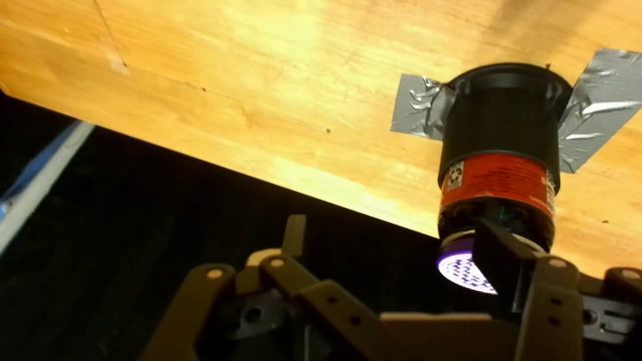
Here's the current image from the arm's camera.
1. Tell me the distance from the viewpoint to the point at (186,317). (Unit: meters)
0.093m.
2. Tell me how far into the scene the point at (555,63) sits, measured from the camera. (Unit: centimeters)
24.5cm.
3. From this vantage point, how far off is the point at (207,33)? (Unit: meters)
0.306m.
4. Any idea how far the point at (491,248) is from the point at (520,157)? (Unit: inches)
4.5in.
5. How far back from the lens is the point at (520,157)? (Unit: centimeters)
23.5cm.
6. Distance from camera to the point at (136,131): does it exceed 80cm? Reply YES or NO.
NO.
